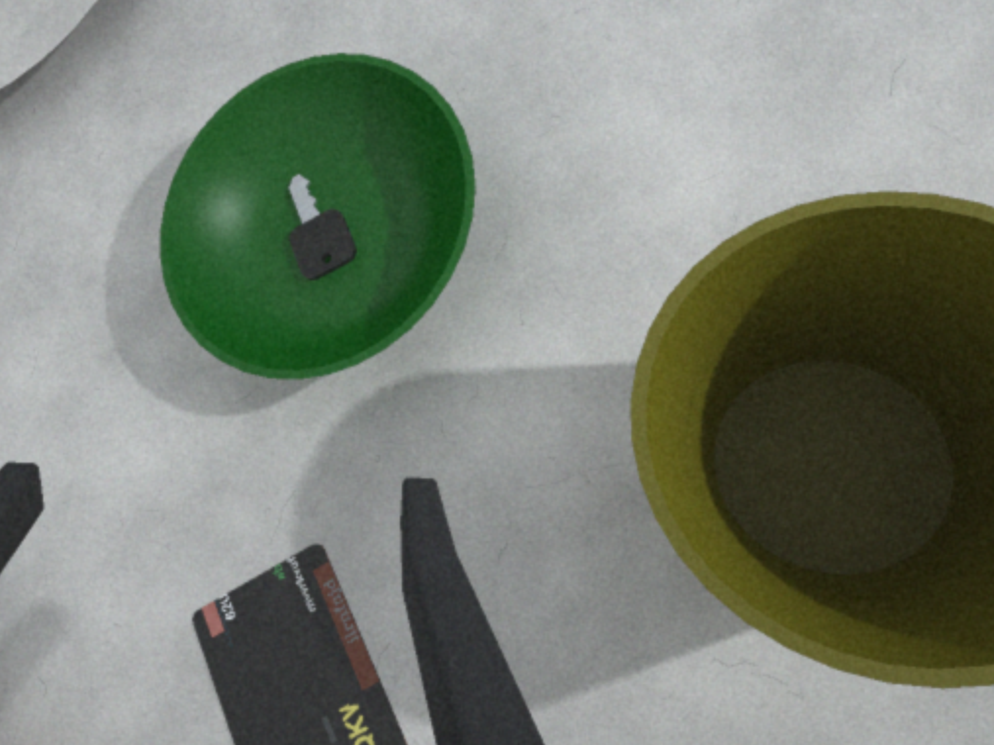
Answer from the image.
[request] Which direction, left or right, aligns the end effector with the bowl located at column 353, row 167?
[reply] Right
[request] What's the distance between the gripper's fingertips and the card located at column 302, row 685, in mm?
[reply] About 141 mm
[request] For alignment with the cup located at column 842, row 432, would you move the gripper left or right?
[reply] Right
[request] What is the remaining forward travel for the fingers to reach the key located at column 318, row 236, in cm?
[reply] About 15.9 cm
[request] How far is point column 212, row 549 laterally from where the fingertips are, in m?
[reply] 0.030 m left
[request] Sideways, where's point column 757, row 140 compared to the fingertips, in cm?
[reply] 14.4 cm right
